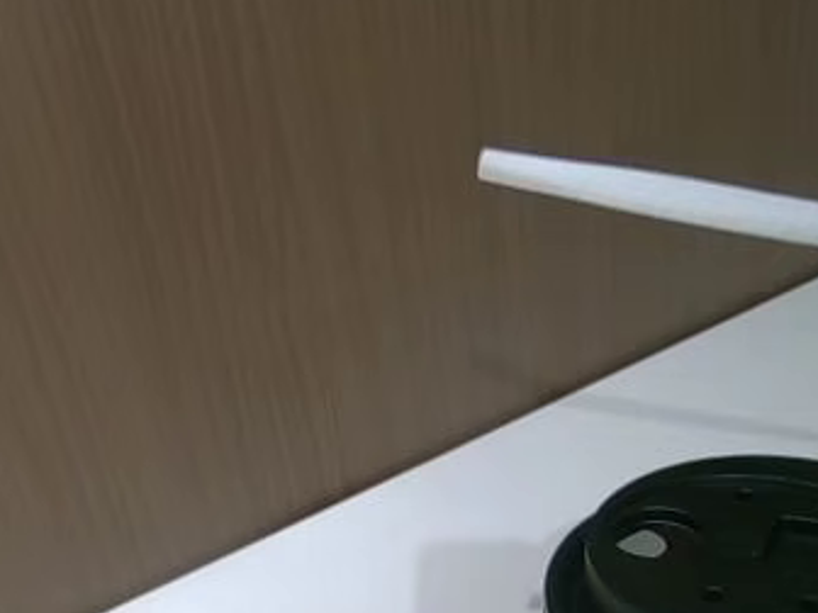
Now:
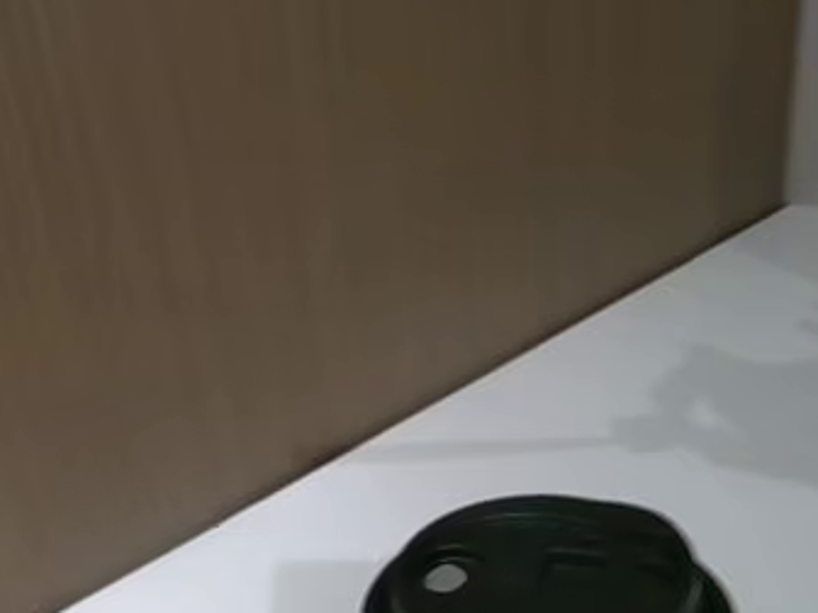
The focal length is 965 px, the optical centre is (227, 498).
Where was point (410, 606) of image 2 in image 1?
[604, 570]
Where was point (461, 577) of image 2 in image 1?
[662, 544]
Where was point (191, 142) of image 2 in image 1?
[379, 69]
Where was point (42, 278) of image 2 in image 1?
[213, 210]
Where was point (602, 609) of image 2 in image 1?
out of view
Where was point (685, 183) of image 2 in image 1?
out of view
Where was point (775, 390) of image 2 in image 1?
out of view
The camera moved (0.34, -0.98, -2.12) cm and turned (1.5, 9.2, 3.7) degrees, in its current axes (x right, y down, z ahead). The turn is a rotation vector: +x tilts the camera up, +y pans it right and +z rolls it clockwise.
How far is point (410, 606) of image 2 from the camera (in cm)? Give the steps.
Same point in image 1: (604, 570)
Lens distortion: small
Corrected for the turn = (604, 570) rotated by (-1.5, -9.2, -3.7) degrees = (440, 573)
Parallax in y = 573 - 606 = -33 px
Pixels from centre = 573 - 498 = 75 px
Depth = (focal length · move down - pixels from centre · move ahead) / parallax = (965 · (-0.98) - 75 · (-2.12)) / (-33) = (-945.7 - (-159)) / (-33) = -786.7 / (-33) = 23.8 cm
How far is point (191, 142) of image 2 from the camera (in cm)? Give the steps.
Same point in image 1: (379, 69)
Lens distortion: small
Corrected for the turn = (379, 69) rotated by (-1.5, -9.2, -3.7) degrees = (196, 99)
Parallax in y = 99 - 142 = -43 px
Pixels from centre = 99 - 498 = -399 px
Depth = (focal length · move down - pixels from centre · move ahead) / parallax = (965 · (-0.98) - (-399) · (-2.12)) / (-43) = (-945.7 - 845.88) / (-43) = -1791.58 / (-43) = 41.7 cm
